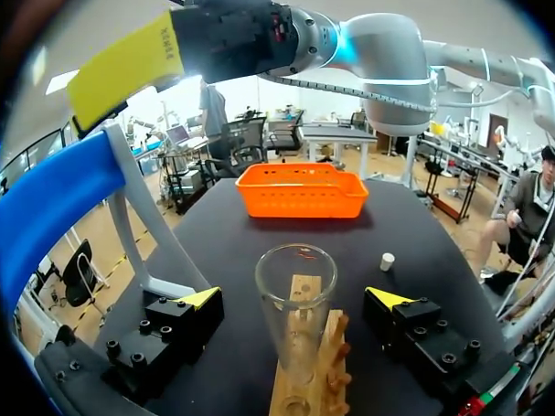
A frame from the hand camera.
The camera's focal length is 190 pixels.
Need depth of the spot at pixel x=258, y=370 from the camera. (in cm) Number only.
16.8
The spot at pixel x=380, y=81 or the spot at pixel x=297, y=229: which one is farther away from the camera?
spot at pixel x=297, y=229
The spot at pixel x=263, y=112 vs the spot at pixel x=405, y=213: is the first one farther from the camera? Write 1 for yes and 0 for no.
1
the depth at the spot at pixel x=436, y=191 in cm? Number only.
225.3
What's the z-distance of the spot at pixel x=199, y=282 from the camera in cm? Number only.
22.9
